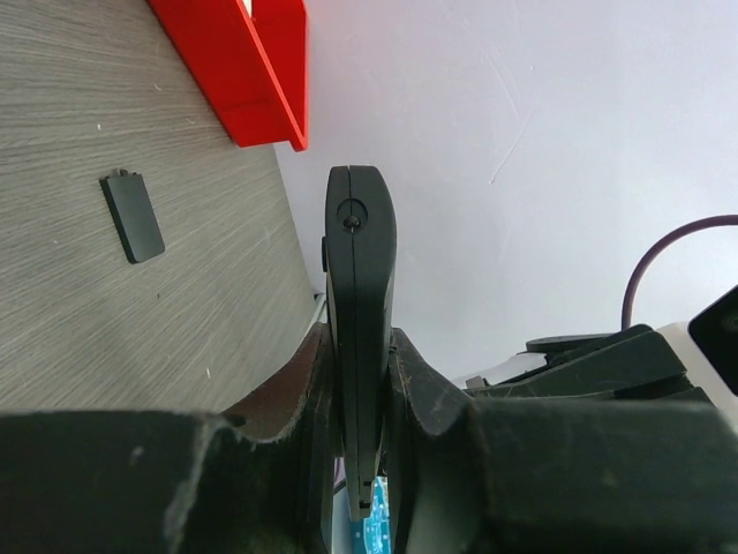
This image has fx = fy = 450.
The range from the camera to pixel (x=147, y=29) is 0.358 m.
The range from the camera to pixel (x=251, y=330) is 0.463 m.
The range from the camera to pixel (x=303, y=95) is 0.535 m.
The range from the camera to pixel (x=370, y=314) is 0.090 m.
